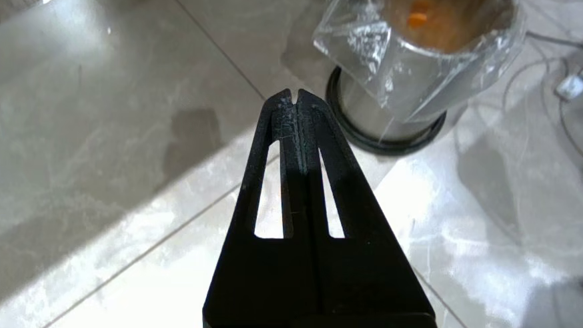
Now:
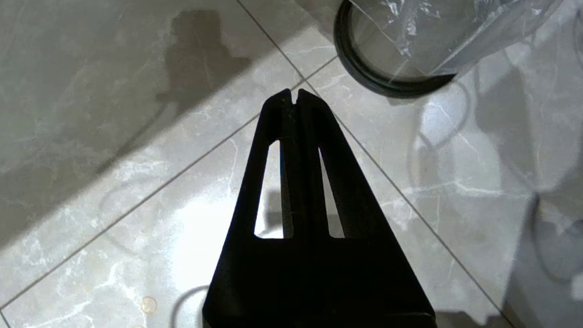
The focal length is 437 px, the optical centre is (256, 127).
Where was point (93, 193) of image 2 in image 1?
[99, 243]
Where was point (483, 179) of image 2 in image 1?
[469, 231]
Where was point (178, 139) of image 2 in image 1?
[182, 193]
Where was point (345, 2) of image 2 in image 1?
[334, 71]
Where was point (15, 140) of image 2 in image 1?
[30, 193]
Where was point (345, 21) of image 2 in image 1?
[335, 88]
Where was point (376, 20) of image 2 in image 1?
[358, 77]
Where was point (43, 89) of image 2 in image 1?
[60, 147]
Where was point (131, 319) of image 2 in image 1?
out of view
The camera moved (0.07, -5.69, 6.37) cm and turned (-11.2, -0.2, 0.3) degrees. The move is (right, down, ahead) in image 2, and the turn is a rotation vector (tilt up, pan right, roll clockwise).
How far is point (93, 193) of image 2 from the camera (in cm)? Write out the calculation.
In image 1: (99, 243)
Lens distortion: small
With the camera's turn undone = (99, 243) rotated by (11.2, 0.2, -0.3) degrees = (106, 156)
Shift in y = 156 − 193 = -37 px
Pixels from centre = 156 − 127 = 29 px
Depth = (focal length × move down − pixels from centre × move ahead) / shift = (437 × (-5.69) − 29 × 6.37) / (-37) = (-2486.53 − 184.73) / (-37) = -2671.26 / (-37) = 72.2 cm
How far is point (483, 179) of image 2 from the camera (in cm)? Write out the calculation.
In image 1: (469, 231)
Lens distortion: small
With the camera's turn undone = (469, 231) rotated by (11.2, 0.2, -0.3) degrees = (466, 143)
Shift in y = 143 − 179 = -36 px
Pixels from centre = 143 − 127 = 16 px
Depth = (focal length × move down − pixels from centre × move ahead) / shift = (437 × (-5.69) − 16 × 6.37) / (-36) = (-2486.53 − 101.92) / (-36) = -2588.45 / (-36) = 71.9 cm
